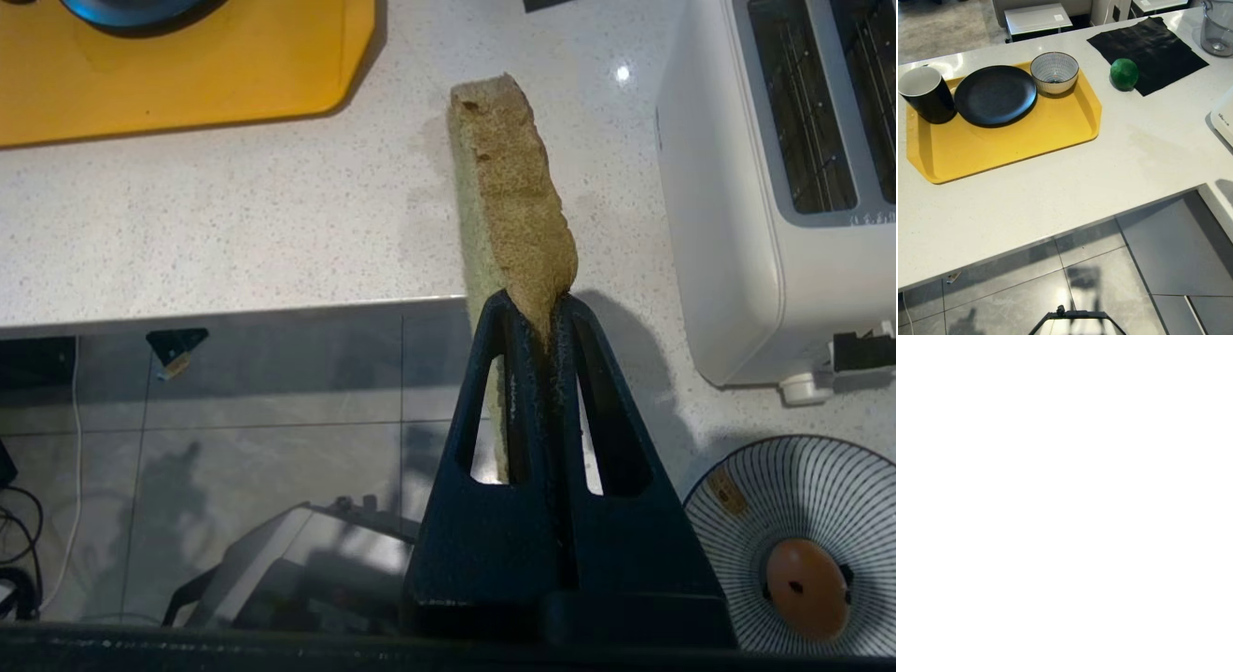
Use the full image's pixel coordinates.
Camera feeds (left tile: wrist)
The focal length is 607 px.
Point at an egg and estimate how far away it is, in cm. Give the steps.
Pixel: (807, 577)
Endpoints: (775, 609), (839, 570)
Size in the image = √((839 - 775)² + (609 - 570)²) = 75 px
Actual size ≈ 4.4 cm
Depth = focal length · actual size / size in the image = 607 · 4.4 / 75 = 35.6 cm
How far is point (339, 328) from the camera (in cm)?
136.0
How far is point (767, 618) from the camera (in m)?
0.383
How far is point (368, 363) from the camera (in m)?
1.333
